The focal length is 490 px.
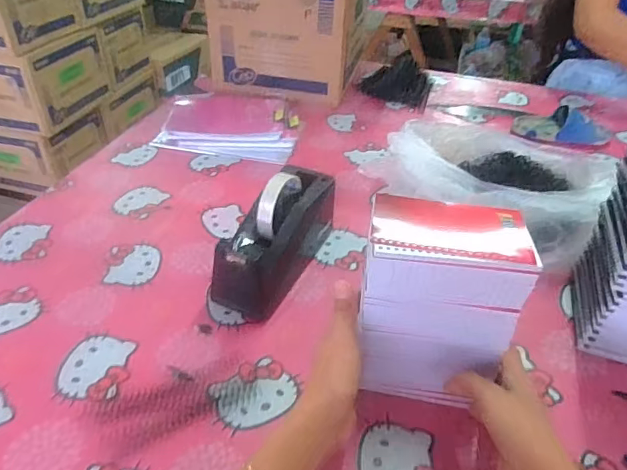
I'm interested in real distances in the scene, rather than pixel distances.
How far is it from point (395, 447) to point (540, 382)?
0.182 meters

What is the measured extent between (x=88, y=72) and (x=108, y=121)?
0.867ft

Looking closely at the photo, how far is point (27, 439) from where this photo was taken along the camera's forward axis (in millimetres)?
452

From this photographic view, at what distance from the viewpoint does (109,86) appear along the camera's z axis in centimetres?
221.6

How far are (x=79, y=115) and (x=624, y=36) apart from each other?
1.956m

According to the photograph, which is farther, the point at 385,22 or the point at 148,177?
the point at 385,22

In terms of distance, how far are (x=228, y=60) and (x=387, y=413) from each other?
0.828 meters

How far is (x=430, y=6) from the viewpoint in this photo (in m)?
2.072

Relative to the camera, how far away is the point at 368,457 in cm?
45.4

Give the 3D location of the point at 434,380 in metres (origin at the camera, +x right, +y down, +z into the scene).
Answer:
(0.113, 0.136, 0.468)

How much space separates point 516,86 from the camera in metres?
1.176

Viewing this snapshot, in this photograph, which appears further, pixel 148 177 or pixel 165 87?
pixel 165 87

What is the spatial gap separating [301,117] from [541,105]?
0.542 m

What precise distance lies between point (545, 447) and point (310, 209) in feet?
1.152

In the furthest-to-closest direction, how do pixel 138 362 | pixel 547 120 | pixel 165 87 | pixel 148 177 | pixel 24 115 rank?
1. pixel 165 87
2. pixel 24 115
3. pixel 547 120
4. pixel 148 177
5. pixel 138 362

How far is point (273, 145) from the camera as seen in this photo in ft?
2.932

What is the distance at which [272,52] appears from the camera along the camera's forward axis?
3.316 ft

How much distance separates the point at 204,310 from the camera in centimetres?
58.6

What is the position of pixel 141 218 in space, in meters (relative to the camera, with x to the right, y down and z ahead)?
(-0.255, -0.025, 0.721)

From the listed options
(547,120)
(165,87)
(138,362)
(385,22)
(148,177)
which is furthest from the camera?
(165,87)

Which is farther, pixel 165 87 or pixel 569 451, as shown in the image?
pixel 165 87

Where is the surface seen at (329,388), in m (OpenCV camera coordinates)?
(0.012, 0.119, 0.386)

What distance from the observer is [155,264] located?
25.24 inches
